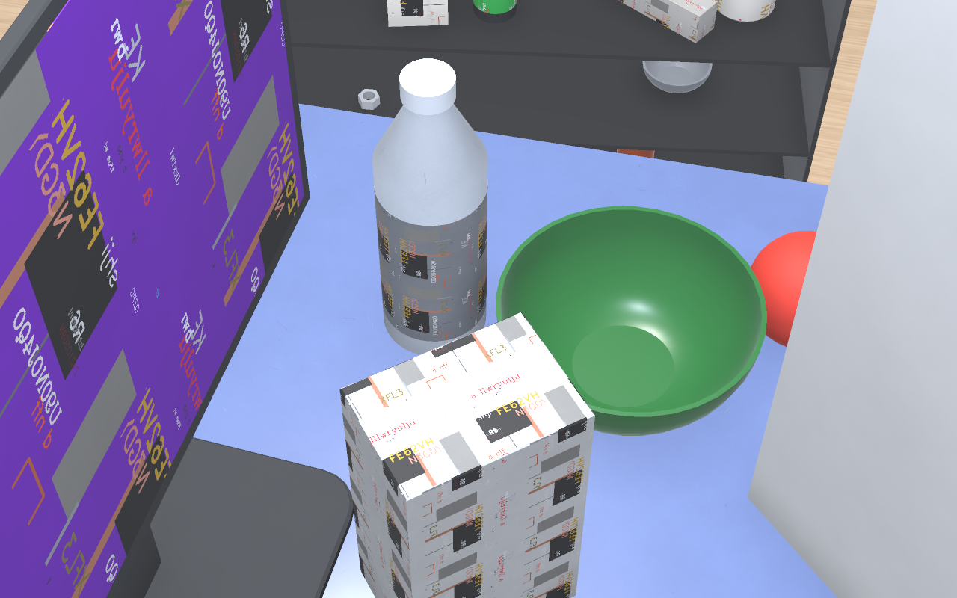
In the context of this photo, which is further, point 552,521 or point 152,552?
point 152,552

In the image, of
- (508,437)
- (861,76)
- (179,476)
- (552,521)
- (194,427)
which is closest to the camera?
(861,76)

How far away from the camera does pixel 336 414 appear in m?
0.917

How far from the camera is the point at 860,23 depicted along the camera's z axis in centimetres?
242.8

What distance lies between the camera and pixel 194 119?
723mm

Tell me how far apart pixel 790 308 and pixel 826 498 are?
142 millimetres

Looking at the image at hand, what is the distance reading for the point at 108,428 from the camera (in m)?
0.703

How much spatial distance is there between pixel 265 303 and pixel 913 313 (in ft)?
1.461

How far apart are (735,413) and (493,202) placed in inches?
8.85

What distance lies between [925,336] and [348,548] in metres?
0.352

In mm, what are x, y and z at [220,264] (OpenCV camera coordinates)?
(-135, -18, 801)

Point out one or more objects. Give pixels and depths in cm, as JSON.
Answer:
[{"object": "box", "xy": [470, 470], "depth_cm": 68.6}]

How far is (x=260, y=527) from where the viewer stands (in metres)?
0.856

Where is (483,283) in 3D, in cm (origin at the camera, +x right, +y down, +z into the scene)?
(0.3, -0.9, 92.3)

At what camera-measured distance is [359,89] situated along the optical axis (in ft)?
6.859

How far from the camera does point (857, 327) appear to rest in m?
0.708

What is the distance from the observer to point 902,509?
744 millimetres

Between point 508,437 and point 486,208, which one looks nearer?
point 508,437
